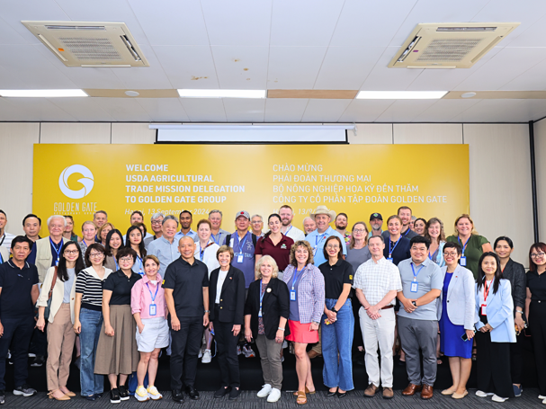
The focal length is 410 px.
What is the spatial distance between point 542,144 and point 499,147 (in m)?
0.64

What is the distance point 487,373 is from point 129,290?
371 cm

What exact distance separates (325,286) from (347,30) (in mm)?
2539

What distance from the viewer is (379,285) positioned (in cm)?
416

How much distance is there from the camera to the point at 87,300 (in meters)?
4.00

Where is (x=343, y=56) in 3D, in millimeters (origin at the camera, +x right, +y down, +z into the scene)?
(776, -1647, 4667)

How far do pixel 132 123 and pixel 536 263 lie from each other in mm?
6237

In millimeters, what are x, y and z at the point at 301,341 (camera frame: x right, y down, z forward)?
(282, 1352, 4054)

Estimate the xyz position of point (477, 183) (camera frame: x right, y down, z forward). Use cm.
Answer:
(356, -36, 735)

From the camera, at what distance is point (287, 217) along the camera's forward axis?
5.20 m

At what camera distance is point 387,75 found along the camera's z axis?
5.27m

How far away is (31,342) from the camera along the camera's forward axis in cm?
454

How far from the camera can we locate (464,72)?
517cm

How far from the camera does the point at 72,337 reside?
406 cm

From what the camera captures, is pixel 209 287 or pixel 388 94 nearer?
pixel 209 287

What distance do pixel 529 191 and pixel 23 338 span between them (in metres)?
7.88

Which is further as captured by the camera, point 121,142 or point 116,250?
point 121,142

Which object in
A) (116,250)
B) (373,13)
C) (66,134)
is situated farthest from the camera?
(66,134)

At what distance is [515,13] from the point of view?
383 centimetres

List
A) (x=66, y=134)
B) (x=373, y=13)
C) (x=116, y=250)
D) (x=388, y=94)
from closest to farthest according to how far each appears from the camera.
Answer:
(x=373, y=13) < (x=116, y=250) < (x=388, y=94) < (x=66, y=134)

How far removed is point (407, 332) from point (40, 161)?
6343 millimetres

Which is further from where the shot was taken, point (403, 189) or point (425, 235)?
point (403, 189)

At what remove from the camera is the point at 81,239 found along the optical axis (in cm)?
573
